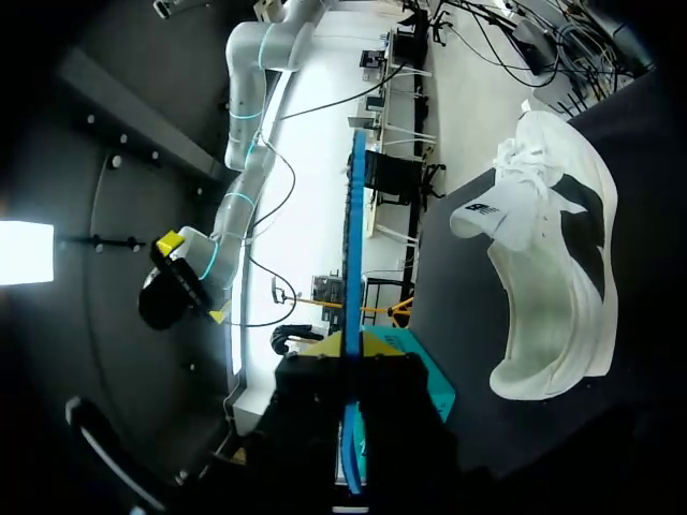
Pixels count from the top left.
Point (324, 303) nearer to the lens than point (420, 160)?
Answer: yep
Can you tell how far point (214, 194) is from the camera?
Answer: 298 cm
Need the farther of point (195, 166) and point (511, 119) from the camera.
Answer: point (195, 166)
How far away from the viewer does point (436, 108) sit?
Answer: 248 cm
